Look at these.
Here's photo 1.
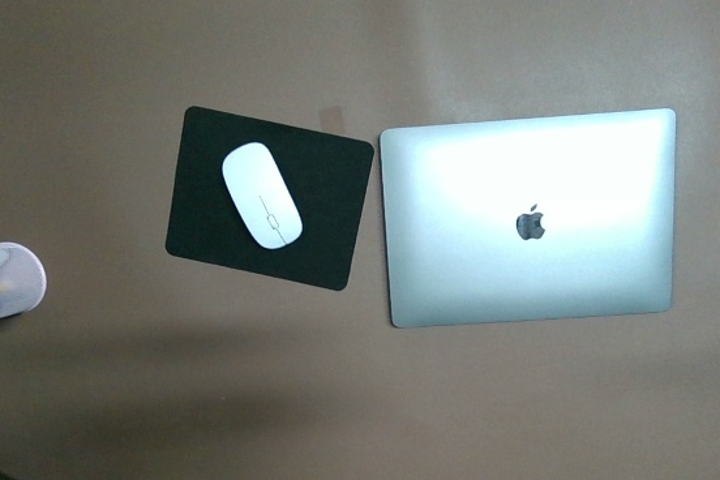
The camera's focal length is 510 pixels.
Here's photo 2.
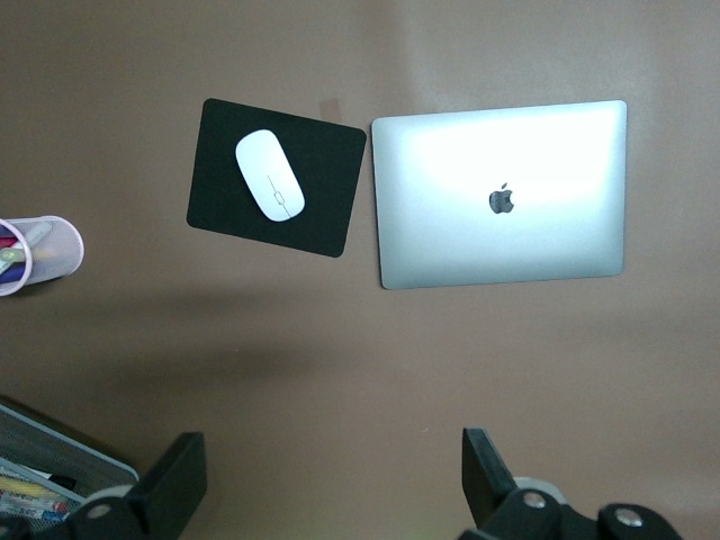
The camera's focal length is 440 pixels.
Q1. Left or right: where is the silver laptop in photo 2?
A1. right

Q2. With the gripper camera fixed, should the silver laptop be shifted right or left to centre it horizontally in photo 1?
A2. left

